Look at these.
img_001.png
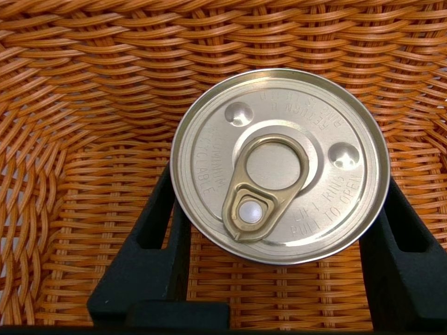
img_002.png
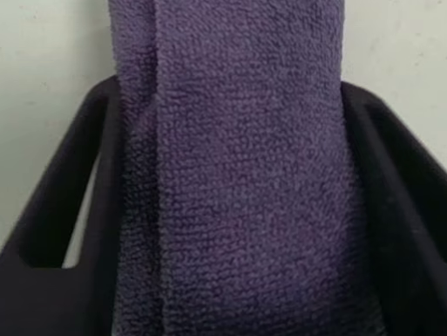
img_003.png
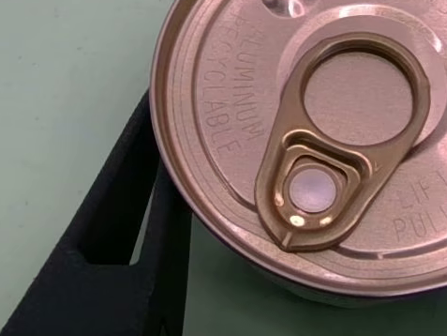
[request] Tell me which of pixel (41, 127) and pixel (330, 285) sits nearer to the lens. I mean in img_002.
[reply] pixel (330, 285)
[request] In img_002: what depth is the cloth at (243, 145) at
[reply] 11.9 cm
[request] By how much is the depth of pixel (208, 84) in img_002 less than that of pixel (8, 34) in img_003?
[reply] 3.5 cm
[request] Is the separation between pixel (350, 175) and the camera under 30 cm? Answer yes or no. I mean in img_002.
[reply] yes
